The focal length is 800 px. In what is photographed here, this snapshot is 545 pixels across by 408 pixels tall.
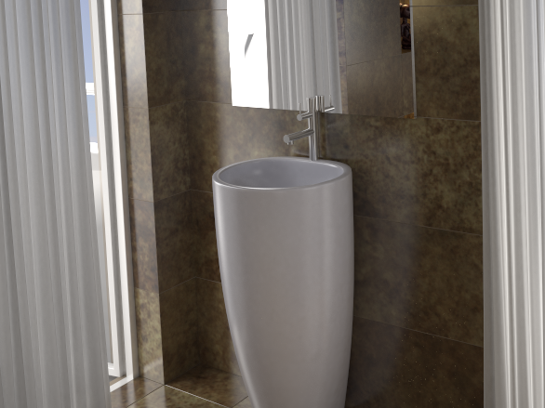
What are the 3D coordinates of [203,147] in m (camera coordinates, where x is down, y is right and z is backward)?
(-0.22, -0.27, -3.19)

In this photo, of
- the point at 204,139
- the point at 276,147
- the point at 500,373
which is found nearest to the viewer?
the point at 500,373

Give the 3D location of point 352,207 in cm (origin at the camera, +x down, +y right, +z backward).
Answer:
(1, 26, -266)

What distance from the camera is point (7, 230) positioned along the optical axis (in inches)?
102

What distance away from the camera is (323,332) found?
2.65 meters

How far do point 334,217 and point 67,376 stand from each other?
3.45 ft

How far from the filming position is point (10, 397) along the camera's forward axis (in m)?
2.70

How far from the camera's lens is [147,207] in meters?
3.16

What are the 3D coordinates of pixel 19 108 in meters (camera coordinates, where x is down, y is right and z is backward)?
(-0.30, -0.80, -2.55)

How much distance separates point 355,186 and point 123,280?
1059mm

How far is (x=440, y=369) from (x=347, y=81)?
0.98m

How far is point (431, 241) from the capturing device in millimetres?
2664

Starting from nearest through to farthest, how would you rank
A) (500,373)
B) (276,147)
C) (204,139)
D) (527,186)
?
(527,186) → (500,373) → (276,147) → (204,139)

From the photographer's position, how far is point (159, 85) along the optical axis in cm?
306

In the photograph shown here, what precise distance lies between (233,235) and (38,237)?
2.10ft

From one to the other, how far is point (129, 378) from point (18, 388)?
73 cm

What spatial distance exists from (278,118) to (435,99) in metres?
0.64

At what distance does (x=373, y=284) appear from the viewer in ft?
9.34

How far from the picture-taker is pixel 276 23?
281cm

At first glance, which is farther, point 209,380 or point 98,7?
point 209,380

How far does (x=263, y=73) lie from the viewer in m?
2.90

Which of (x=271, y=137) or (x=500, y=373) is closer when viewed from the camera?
(x=500, y=373)
